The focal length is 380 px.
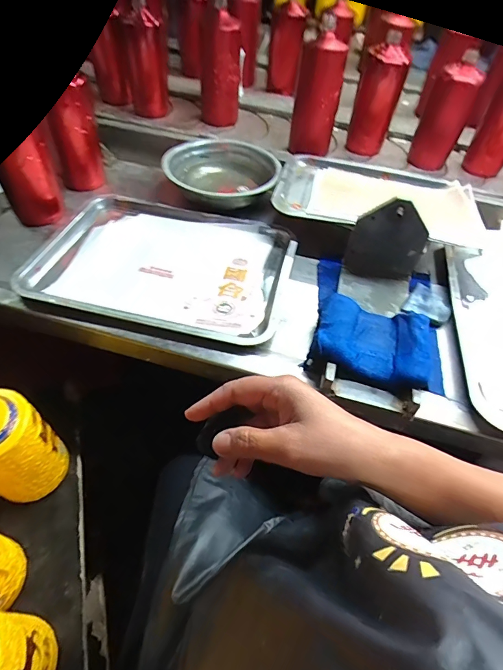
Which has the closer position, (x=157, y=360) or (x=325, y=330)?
(x=325, y=330)

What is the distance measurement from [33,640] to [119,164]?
2.436ft

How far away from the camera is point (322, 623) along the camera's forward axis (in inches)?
6.82

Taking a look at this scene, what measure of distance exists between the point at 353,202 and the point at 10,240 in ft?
1.803

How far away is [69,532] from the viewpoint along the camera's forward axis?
483mm

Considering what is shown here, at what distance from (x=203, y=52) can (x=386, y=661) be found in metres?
0.959

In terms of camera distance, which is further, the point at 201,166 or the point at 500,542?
the point at 201,166

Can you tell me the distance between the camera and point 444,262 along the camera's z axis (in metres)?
0.590

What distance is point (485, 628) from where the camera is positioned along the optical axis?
0.132 meters

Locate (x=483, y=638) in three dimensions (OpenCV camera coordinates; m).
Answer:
(0.079, 0.103, 0.129)

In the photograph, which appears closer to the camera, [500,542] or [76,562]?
[500,542]

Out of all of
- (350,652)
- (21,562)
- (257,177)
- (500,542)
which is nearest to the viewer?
(350,652)

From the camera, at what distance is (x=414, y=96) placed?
1.004 metres

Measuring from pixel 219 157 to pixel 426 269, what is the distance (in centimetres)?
44.3

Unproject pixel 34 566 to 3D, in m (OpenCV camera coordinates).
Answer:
(-0.259, 0.276, 0.454)

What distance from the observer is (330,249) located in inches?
22.58

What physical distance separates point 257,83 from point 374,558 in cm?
115.5

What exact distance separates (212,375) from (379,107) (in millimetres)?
629

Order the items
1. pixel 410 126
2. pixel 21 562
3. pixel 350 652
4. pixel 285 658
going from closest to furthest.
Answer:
pixel 350 652 → pixel 285 658 → pixel 21 562 → pixel 410 126

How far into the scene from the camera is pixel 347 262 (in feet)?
1.878

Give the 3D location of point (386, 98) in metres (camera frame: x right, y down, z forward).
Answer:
(0.259, -0.452, 0.729)

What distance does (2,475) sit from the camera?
0.422 metres

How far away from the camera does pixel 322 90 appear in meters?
0.688
